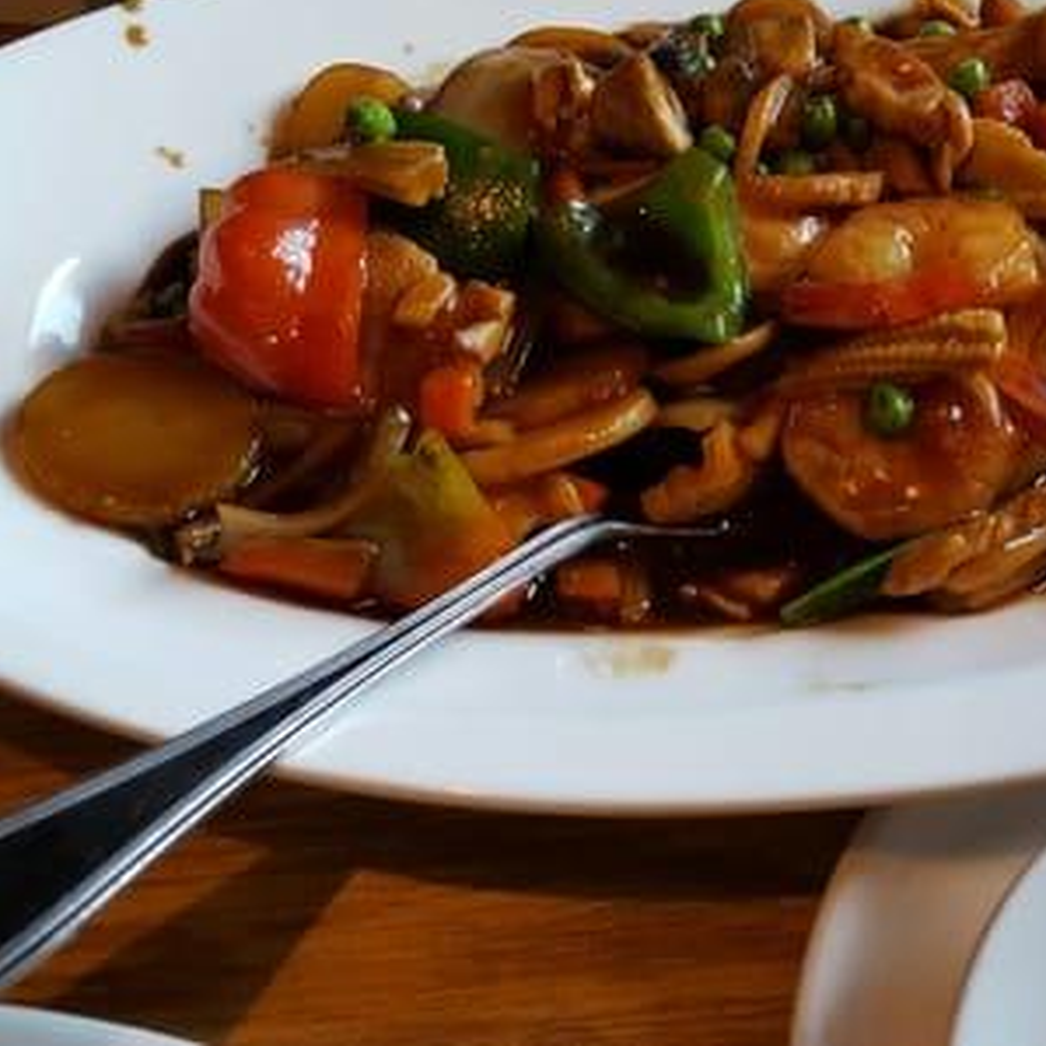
Prompt: What would the shrimp at pixel <914, 264> measure tip to tip?
Response: It comes to about 4.4 centimeters.

Prompt: To grasp the red vegetable piece at pixel <285, 288>, what opening width is needed?
Response: Somewhere near 2.9 centimeters.

Prompt: how far the red vegetable piece at pixel <285, 288> from the metal spoon at pixel <117, 820>
Response: ~12.1 centimeters

Prompt: What depth does the camera see the metal spoon at pixel <117, 820> at?
Response: 37.4 centimeters.

